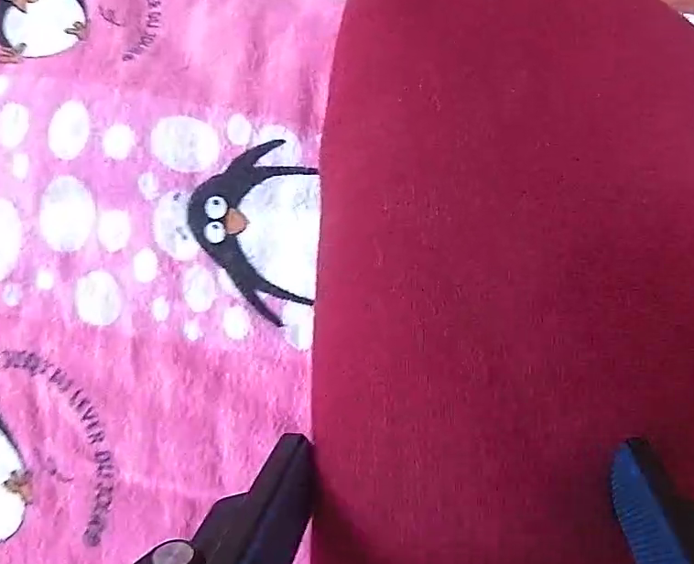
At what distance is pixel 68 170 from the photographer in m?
0.145

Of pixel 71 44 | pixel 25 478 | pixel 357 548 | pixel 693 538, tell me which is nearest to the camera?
pixel 693 538

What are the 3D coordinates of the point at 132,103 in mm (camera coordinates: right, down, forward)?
(-65, -52, 152)

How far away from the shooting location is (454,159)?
12.4 cm

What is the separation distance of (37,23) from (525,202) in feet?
0.531

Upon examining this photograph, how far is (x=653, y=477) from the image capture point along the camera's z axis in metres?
0.089

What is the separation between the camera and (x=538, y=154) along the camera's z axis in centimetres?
12.6

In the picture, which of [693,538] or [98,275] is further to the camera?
[98,275]

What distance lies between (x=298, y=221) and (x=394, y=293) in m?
0.053

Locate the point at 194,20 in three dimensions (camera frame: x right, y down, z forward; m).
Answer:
(-0.054, -0.085, 0.169)

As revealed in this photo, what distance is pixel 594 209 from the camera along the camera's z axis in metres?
0.123

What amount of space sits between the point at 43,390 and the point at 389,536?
0.099 meters

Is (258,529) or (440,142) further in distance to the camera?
(440,142)

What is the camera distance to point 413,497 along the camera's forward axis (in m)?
0.106

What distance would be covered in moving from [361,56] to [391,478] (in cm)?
10.0

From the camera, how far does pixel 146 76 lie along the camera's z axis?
156mm

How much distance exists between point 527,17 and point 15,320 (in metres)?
0.162

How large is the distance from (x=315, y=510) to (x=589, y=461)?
59 millimetres

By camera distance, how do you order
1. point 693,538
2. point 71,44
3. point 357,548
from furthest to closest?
point 71,44 → point 357,548 → point 693,538

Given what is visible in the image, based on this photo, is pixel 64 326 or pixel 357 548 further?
pixel 64 326

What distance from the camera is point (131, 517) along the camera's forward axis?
0.427ft

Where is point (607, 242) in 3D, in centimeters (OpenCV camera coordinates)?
(6.0, -1.0, 12.1)

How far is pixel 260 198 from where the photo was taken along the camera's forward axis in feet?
0.519
